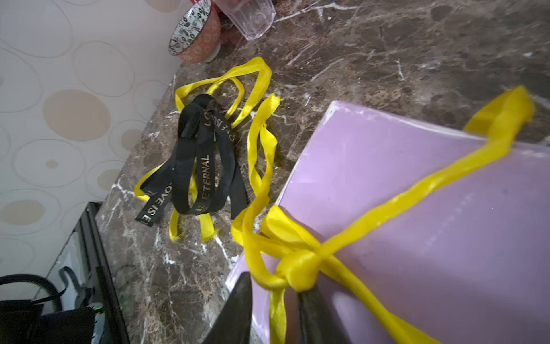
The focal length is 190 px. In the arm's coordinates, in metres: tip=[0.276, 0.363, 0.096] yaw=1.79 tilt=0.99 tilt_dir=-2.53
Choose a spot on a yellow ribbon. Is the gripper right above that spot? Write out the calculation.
Yellow ribbon: pixel (296, 268)
Where the gripper would land: (274, 280)
Error right in the image: about 0.018 m
Error up in the image: about 0.005 m
Image right, in the arm's axes = (cos(yaw), sin(yaw)) = (cos(1.79), sin(1.79)) = (-0.217, 0.976)
Image up, in the arm's axes = (-sin(yaw), cos(yaw)) = (-0.976, -0.217)
Move = error right * image right + error up * image up = 0.018 * (-0.217, 0.976) + 0.005 * (-0.976, -0.217) = (-0.009, 0.016) m
New position = tip + move = (0.276, 0.363) + (-0.009, 0.016) = (0.267, 0.379) m
Distance to move = sqrt((-0.009)^2 + 0.016^2) = 0.018 m
Lined up (within 0.02 m)? 0.018 < 0.02, so yes
